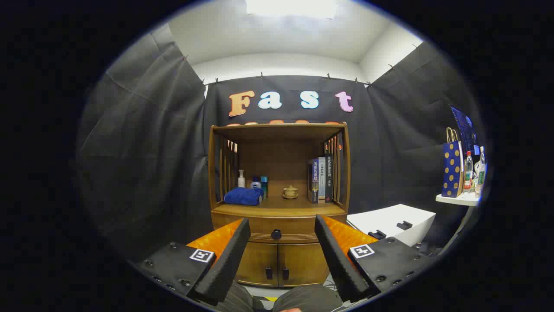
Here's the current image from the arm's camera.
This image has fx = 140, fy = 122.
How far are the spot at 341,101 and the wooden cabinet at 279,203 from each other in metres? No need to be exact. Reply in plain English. roughly 1.55 metres
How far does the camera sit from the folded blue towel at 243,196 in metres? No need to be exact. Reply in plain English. Roughly 0.70 metres from the viewpoint.
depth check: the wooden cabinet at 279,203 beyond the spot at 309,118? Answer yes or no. no
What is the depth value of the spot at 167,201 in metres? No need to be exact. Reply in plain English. 0.81 metres from the camera.
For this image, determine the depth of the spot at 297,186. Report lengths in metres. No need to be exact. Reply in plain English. That's 0.95 metres.
